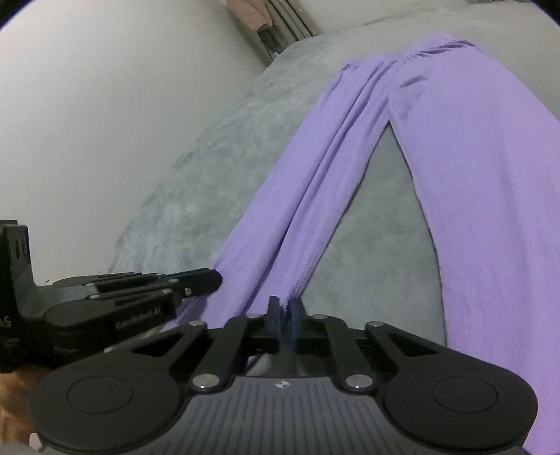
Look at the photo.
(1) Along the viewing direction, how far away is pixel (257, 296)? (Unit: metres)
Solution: 0.168
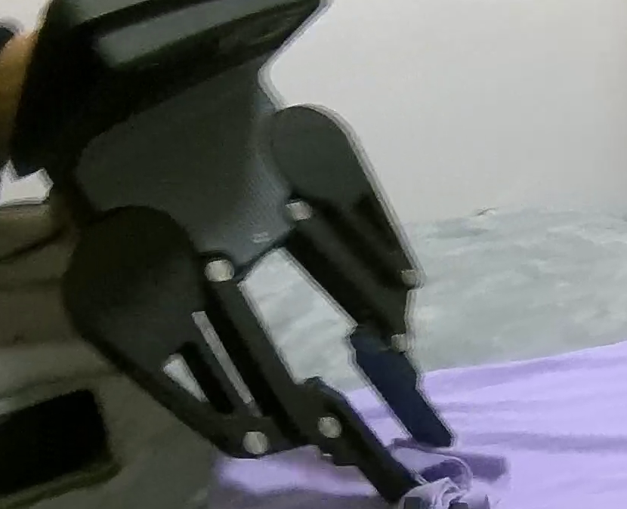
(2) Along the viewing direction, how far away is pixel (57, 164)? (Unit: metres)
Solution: 0.151
